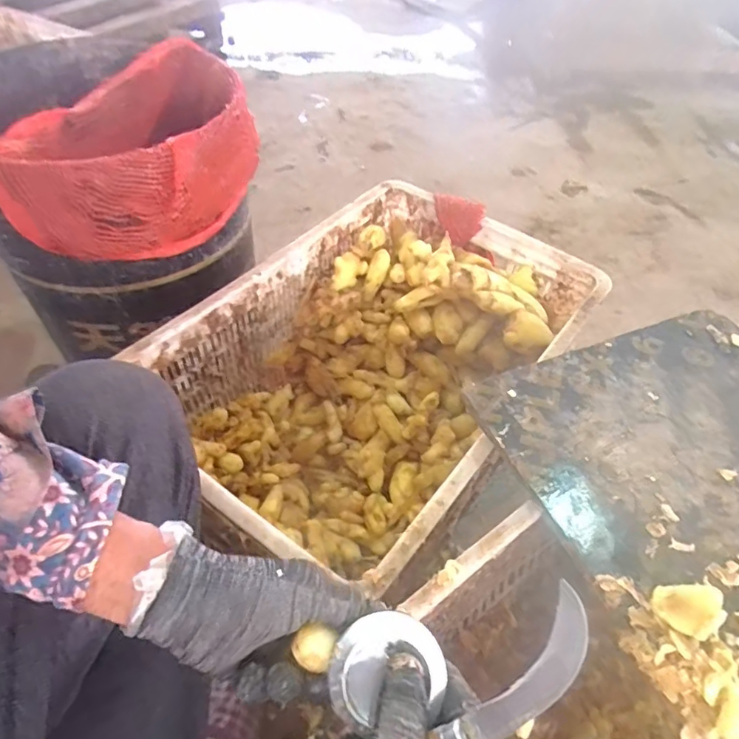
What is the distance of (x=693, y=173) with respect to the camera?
143.1 centimetres

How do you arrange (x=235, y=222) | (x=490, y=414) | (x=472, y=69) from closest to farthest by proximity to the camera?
(x=490, y=414)
(x=235, y=222)
(x=472, y=69)

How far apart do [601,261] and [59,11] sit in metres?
1.840

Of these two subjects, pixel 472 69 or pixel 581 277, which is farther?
pixel 472 69

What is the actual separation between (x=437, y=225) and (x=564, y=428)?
0.417m

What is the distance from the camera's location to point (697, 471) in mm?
459

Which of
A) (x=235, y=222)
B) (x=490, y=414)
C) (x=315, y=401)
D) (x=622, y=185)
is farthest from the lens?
(x=622, y=185)

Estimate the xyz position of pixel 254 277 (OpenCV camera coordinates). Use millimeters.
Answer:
(-138, -111, 641)

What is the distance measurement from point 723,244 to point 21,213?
1338 millimetres

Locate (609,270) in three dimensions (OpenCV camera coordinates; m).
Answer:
(0.513, -0.211, 1.141)

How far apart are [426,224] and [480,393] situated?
1.255 ft

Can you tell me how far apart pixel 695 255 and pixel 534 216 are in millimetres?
360

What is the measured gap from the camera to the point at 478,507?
451mm

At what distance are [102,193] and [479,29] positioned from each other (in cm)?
221.4

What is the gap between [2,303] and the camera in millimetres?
984

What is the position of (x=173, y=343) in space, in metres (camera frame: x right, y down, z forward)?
(-0.216, -0.029, 0.587)

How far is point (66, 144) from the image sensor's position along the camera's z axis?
65.5cm

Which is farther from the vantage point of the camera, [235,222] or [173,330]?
[235,222]

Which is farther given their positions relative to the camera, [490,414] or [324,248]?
[324,248]

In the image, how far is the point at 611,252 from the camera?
3.922 feet

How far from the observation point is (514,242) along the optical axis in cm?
72.5

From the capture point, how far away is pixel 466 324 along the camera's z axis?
703 mm

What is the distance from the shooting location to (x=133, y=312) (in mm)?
670
